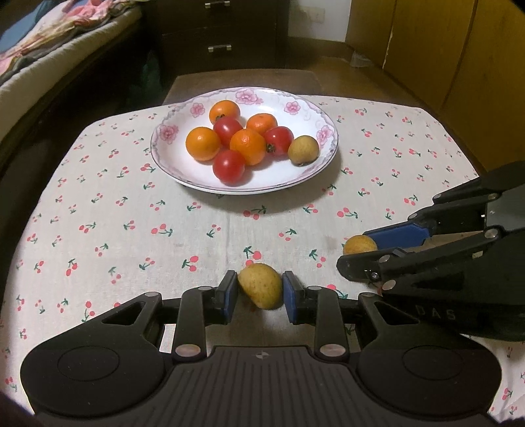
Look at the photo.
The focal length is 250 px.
The camera is separated from the small yellow-brown fruit at pixel (261,285) by 0.14 m.
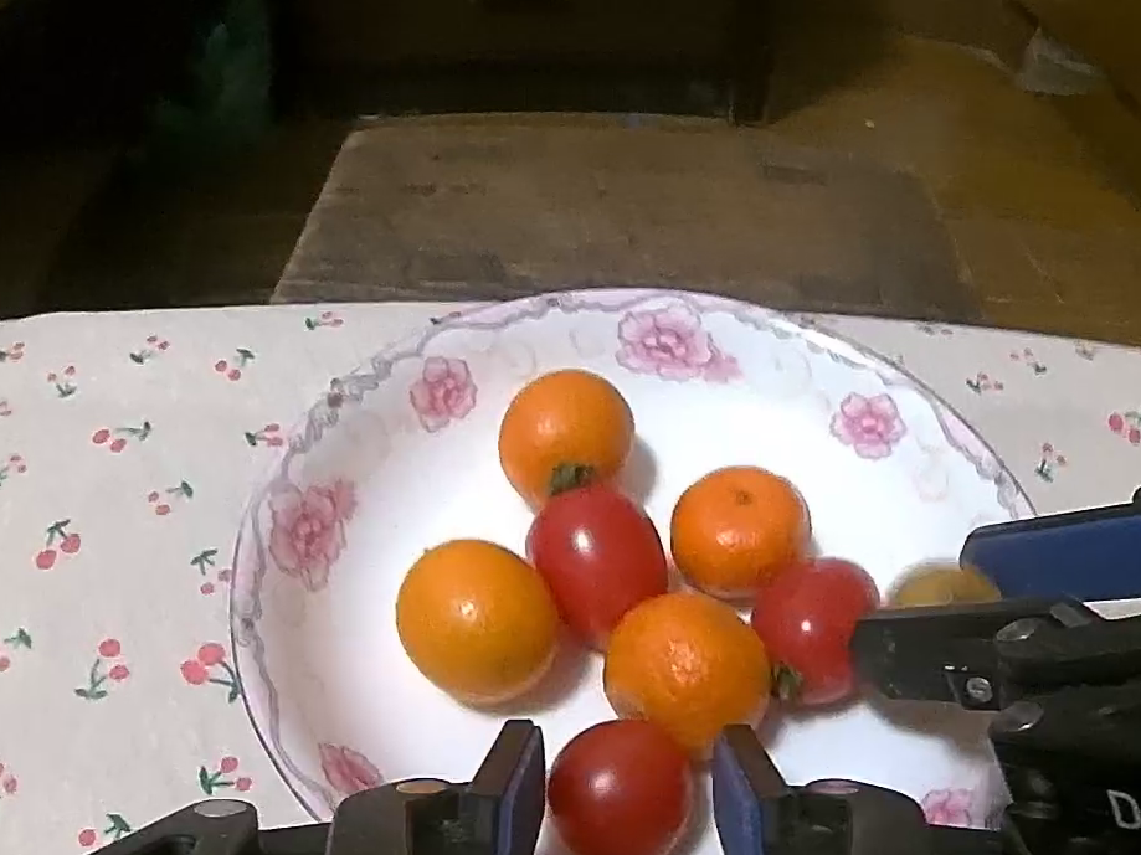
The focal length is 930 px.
The camera is separated from the plate at pixel (291,591) by 0.19 m.
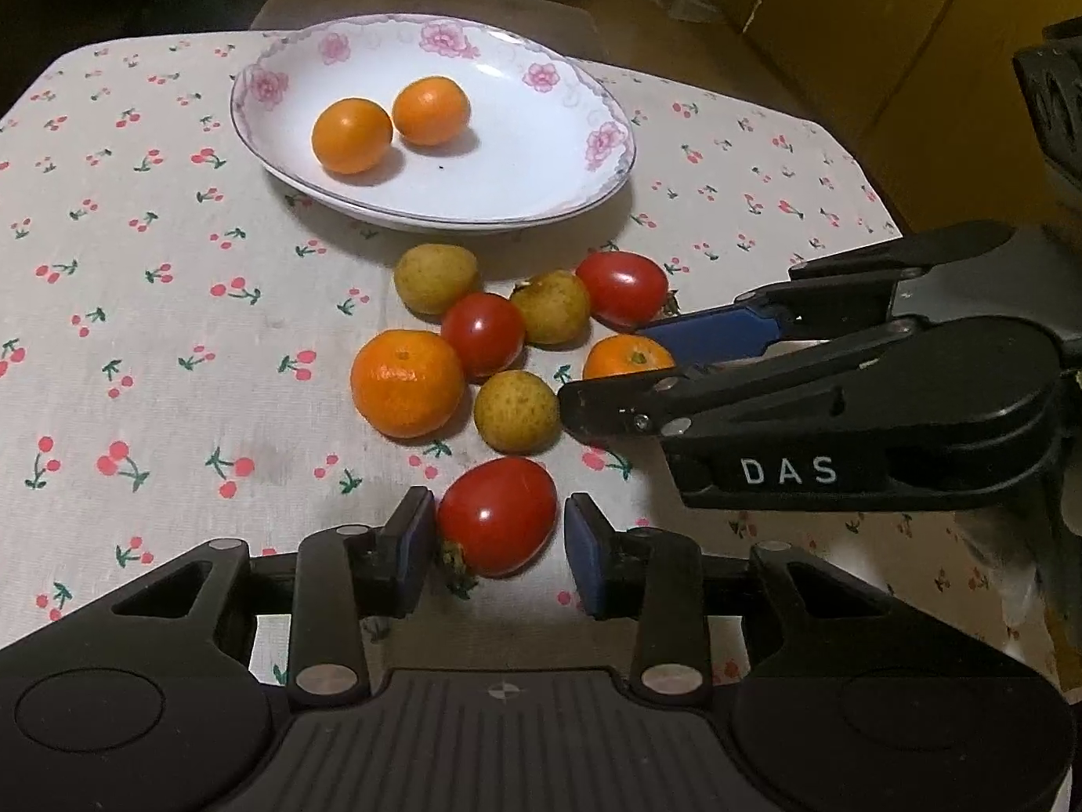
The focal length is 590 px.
The camera is separated from the cherry-print cloth at pixel (113,236) by 0.20 m.
